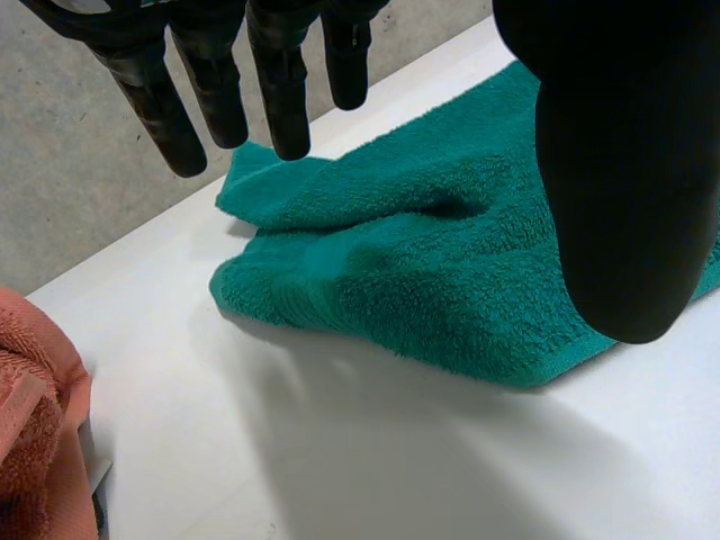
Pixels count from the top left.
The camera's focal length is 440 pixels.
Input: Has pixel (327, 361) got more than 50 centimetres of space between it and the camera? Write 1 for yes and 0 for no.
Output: 0
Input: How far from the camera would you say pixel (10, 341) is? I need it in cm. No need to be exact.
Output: 24 centimetres, roughly.
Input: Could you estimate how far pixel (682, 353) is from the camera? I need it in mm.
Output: Approximately 155 millimetres.
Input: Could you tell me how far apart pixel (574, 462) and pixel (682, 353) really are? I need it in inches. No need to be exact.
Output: Just about 2 inches.
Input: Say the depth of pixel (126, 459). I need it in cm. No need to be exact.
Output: Approximately 22 centimetres.
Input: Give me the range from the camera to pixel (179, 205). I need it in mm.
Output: Roughly 621 millimetres from the viewpoint.
